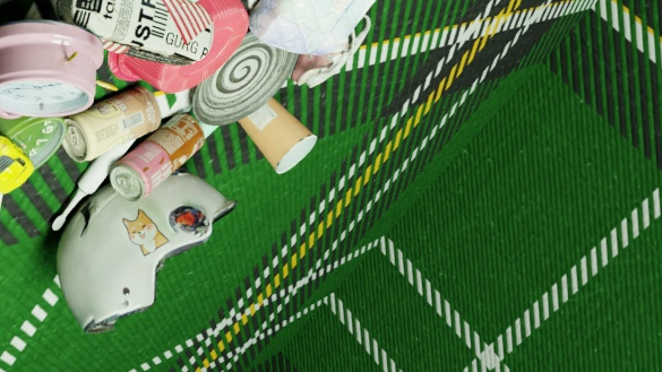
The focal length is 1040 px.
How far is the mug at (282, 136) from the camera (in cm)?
153.7
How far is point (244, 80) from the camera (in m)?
1.423
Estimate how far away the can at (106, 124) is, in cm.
124.4
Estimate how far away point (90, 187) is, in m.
1.353
